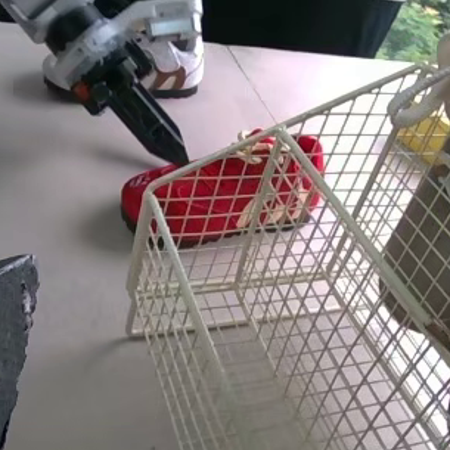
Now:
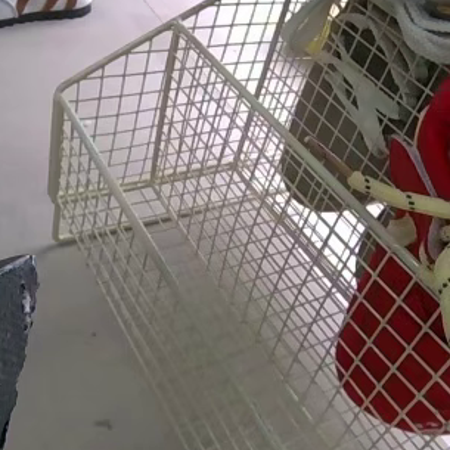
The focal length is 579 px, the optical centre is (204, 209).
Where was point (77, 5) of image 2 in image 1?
[184, 86]
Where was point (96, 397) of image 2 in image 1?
out of view
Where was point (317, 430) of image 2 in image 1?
out of view
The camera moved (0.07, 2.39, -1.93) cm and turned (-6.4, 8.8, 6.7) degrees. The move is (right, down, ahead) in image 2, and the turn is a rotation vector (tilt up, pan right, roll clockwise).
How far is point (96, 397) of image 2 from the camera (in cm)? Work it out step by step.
Same point in image 1: out of view, so can't triangulate
Estimated depth ≈ 28.6 cm
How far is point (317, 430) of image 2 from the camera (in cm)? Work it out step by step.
Same point in image 1: out of view, so can't triangulate
Estimated depth ≈ 29.5 cm
